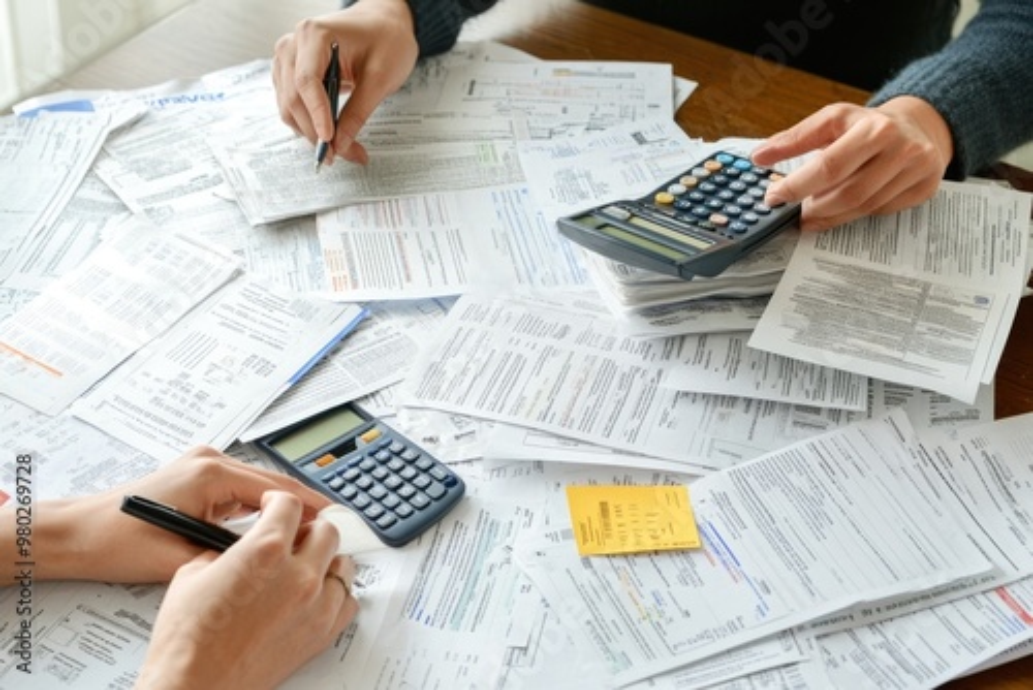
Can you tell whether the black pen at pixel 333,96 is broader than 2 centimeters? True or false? False
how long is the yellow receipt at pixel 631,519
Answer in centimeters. 7.9 centimeters
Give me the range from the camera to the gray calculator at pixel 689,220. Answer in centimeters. 135.3 centimeters
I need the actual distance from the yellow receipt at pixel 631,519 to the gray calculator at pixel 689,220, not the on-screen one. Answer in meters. 0.266 meters
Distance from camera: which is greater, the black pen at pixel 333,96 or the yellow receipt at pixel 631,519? The black pen
